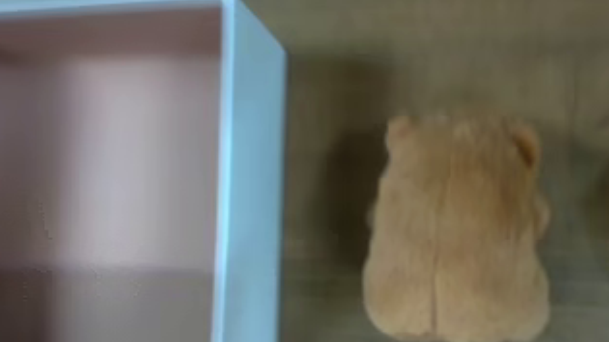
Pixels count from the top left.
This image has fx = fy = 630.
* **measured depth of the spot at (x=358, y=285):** 33.5 cm
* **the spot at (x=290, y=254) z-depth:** 34.5 cm
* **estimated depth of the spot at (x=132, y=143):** 37.2 cm
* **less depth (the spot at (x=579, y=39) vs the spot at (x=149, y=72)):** the spot at (x=579, y=39)
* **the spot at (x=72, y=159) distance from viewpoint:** 37.9 cm
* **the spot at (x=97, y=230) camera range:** 37.1 cm
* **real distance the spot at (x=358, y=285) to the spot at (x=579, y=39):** 17.4 cm
